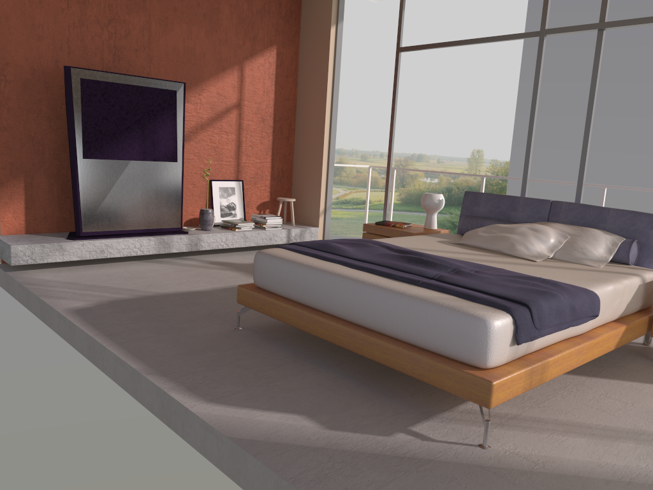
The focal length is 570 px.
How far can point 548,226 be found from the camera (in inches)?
169

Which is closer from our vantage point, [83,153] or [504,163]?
[83,153]

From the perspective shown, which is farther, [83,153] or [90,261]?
[90,261]

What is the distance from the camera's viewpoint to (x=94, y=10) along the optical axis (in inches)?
218

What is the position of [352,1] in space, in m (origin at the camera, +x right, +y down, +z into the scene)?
(1.07, -9.84, 22.87)

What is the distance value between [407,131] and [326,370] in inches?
850

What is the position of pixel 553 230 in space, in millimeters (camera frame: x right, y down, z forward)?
(1704, -112, 4239)

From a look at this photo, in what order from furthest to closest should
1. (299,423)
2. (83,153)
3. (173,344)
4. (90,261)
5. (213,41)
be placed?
(213,41)
(90,261)
(83,153)
(173,344)
(299,423)

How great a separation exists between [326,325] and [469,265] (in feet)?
3.30

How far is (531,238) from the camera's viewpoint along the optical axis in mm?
4157

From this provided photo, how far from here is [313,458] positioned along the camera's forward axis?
2.31 m

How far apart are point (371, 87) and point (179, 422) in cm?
2216

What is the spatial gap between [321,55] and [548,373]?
5.29 meters

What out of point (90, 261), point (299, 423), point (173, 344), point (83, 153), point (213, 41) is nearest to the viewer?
point (299, 423)

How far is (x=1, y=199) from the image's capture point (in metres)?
5.27

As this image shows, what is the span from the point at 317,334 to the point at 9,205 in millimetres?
3689

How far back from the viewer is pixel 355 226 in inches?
961

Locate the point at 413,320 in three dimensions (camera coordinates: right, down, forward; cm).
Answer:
(43, 37, 277)

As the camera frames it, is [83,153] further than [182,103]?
No

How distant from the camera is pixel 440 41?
23307 mm

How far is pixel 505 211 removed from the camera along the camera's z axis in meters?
4.92

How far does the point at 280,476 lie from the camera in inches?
85.3

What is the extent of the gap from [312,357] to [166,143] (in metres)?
3.33
